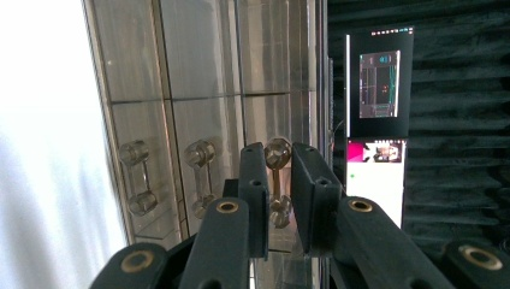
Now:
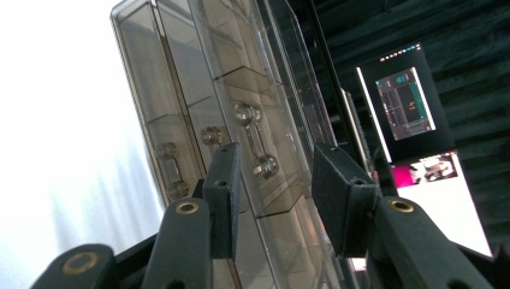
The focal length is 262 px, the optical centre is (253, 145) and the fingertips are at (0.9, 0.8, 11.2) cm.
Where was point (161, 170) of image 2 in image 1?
[124, 178]
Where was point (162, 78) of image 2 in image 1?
[142, 46]
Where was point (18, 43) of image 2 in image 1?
out of view
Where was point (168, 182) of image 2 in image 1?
[132, 194]
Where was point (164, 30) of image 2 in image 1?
out of view
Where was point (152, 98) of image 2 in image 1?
[122, 72]
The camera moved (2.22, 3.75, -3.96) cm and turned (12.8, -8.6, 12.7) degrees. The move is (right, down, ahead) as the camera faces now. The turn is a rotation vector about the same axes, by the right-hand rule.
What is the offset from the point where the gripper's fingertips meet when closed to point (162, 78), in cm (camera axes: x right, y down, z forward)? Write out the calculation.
In image 1: (142, 46)
Lens distortion: small
With the camera's turn undone = (142, 46) rotated by (-12.8, 8.6, -12.7) degrees = (179, 131)
Shift in y = 131 − 78 = 53 px
Pixels from centre = 131 − 145 = -14 px
Depth = (focal length × move down − pixels from centre × move ahead) ÷ shift = (262 × 3.75 − (-14) × (-3.96)) ÷ 53 = (982.5 − 55.44) ÷ 53 = 927.06 ÷ 53 = 17.5 cm
Right of the camera = (x − centre x) × depth ÷ focal length = (162 − 253) × 17.5 ÷ 262 = -6.1 cm
Down from the camera = (y − centre y) × depth ÷ focal length = (78 − 145) × 17.5 ÷ 262 = -4.5 cm
Offset = (right, down, depth) − fingertips = (-6.1, -4.5, 17.5) − (0.9, 0.8, 11.2) = (-7.0, -5.3, 6.3) cm
Is that point where the fingertips would close? no
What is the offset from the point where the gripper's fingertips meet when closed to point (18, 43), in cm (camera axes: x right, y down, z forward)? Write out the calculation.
In image 1: out of view, so can't triangulate
Depth by eye ≈ 12.4 cm
Right of the camera = (x − centre x) × depth ÷ focal length = (18 − 253) × 12.4 ÷ 262 = -11.1 cm
Down from the camera = (y − centre y) × depth ÷ focal length = (43 − 145) × 12.4 ÷ 262 = -4.8 cm
Offset = (right, down, depth) − fingertips = (-11.1, -4.8, 12.4) − (0.9, 0.8, 11.2) = (-12.0, -5.6, 1.2) cm
Is that point where the fingertips would close? no
